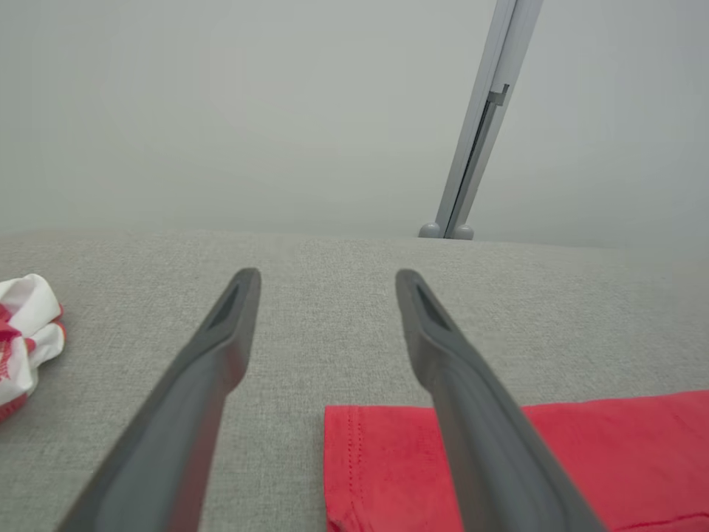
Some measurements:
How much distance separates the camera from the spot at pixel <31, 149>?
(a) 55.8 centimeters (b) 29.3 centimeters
a
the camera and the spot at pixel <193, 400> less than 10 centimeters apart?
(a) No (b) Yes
b
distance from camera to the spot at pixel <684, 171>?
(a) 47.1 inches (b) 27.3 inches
b
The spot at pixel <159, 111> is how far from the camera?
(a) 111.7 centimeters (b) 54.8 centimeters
b
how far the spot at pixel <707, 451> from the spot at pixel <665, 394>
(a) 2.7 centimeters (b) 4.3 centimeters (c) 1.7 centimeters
b
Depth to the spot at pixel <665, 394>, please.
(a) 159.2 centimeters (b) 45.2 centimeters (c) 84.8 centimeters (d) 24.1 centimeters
d
